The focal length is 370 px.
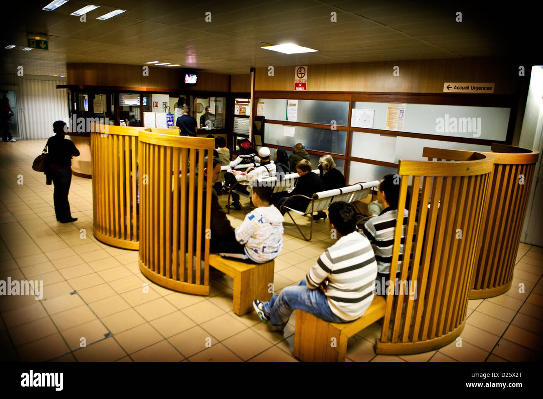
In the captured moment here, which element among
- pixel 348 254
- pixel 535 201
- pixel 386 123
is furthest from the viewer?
pixel 386 123

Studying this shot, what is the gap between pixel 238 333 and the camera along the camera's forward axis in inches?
131

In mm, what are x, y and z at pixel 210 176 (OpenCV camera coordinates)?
(-592, -220, 3545)

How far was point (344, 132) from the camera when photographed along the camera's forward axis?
7910 millimetres

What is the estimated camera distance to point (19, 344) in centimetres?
304

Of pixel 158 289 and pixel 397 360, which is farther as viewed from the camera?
pixel 158 289

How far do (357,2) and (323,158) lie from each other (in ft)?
11.2

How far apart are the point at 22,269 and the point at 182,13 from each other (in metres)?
3.48

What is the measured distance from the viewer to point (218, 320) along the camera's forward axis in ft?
11.5

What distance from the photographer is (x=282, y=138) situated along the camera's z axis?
9320 millimetres

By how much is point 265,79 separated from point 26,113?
13390mm

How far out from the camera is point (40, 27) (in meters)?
4.86

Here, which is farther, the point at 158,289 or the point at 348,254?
the point at 158,289

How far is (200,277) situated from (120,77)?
750 cm

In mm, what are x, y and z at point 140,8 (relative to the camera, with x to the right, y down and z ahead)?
(-1355, -1979, 3805)

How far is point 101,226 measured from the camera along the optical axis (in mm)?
5266

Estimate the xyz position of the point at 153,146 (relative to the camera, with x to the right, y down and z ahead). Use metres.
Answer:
(-1.21, -0.55, 3.76)

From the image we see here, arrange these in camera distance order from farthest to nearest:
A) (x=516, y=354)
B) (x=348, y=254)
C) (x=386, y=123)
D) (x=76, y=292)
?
(x=386, y=123) → (x=76, y=292) → (x=516, y=354) → (x=348, y=254)

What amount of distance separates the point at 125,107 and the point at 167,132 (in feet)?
19.3

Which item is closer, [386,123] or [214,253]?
[214,253]

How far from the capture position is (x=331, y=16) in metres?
3.73

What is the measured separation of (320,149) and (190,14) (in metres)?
5.03

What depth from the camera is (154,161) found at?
12.4 ft
